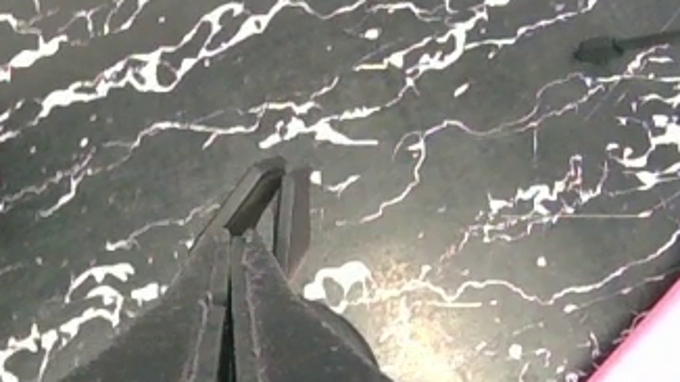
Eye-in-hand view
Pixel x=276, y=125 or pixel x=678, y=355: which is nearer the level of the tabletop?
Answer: Pixel x=276, y=125
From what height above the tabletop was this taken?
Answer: Approx. 17.4 inches
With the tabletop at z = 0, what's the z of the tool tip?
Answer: Approx. 11.5 inches
